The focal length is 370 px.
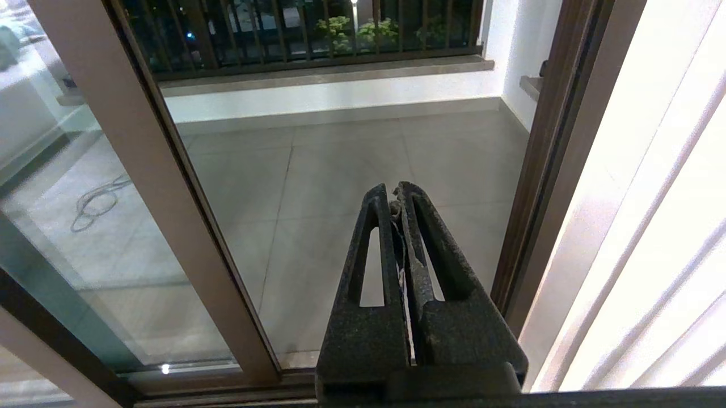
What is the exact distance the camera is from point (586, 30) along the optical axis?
0.395 m

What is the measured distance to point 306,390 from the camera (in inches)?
40.35
